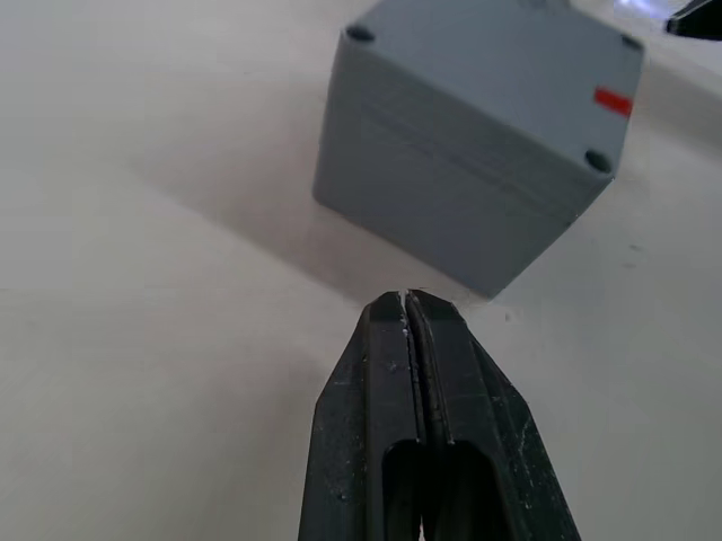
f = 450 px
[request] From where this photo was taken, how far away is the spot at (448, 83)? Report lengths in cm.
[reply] It's roughly 10.5 cm from the lens.
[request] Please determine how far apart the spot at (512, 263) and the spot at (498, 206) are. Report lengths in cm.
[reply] That's roughly 2.1 cm.
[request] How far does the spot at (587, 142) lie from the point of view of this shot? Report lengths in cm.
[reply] The depth is 10.5 cm.
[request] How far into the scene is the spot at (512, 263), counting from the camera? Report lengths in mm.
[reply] 129 mm, roughly.
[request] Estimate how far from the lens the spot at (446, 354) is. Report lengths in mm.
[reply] Depth: 68 mm.
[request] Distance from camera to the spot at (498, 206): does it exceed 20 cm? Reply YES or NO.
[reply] NO
